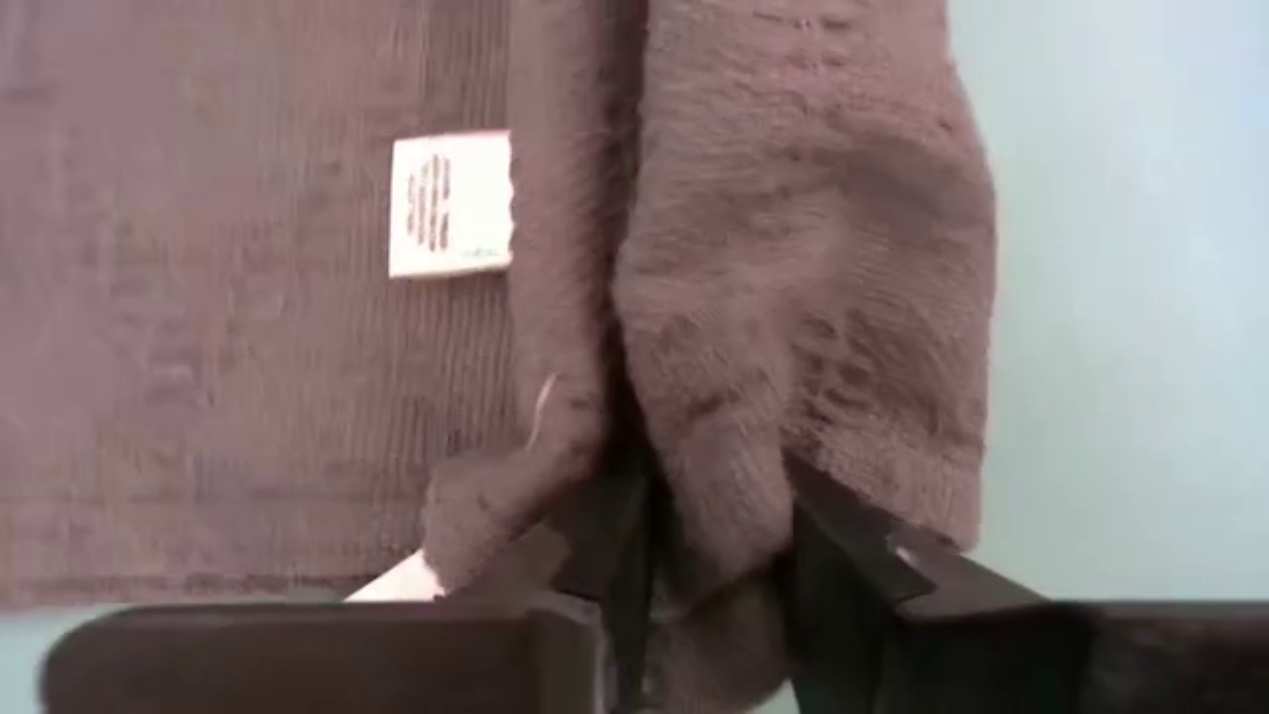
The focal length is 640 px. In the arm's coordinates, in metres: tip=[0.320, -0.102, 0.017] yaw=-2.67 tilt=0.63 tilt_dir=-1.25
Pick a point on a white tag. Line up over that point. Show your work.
White tag: pixel (451, 199)
Spot straight below the gripper: (699, 474)
Error right in the picture ≈ -0.043 m
Error up in the picture ≈ 0.047 m
Picture right, in the arm's axes = (cos(yaw), sin(yaw)) = (cos(-2.67), sin(-2.67)) = (-0.891, -0.454)
Picture up, in the arm's axes = (-sin(yaw), cos(yaw)) = (0.454, -0.891)
Move = error right × picture right + error up × picture up = -0.043 × (-0.891, -0.454) + 0.047 × (0.454, -0.891) = (0.060, -0.022) m
Target = tip + move = (0.320, -0.102) + (0.060, -0.022) = (0.380, -0.124) m
Length of the move = √(0.060² + (-0.022)²) = 0.064 m
Lined up to begin with (within 0.02 m)? 0.064 ≥ 0.02, so no
